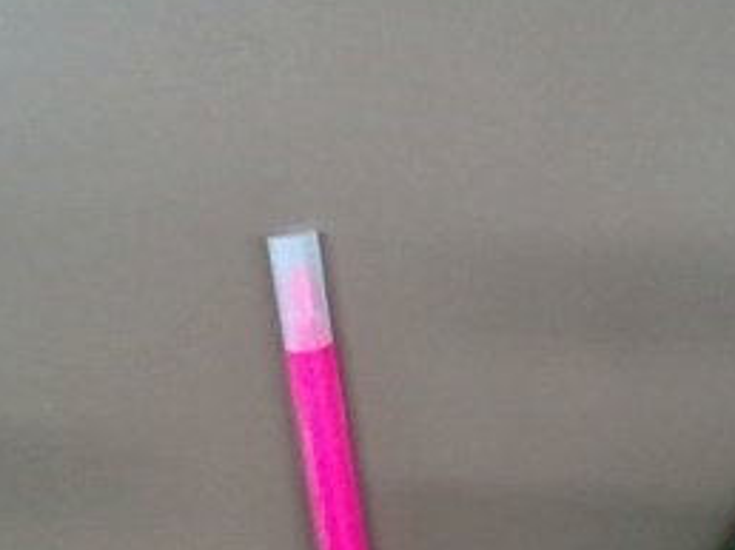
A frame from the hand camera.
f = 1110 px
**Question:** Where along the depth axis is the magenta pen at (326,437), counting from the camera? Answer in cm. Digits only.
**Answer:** 34.1

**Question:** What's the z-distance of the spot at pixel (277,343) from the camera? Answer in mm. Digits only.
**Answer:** 347

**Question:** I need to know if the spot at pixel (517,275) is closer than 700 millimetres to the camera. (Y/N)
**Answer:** Y

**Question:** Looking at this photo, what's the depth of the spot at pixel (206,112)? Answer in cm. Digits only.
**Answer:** 33.5

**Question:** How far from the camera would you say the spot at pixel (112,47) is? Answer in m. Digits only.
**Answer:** 0.334

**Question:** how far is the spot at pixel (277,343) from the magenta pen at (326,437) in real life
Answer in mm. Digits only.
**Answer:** 33

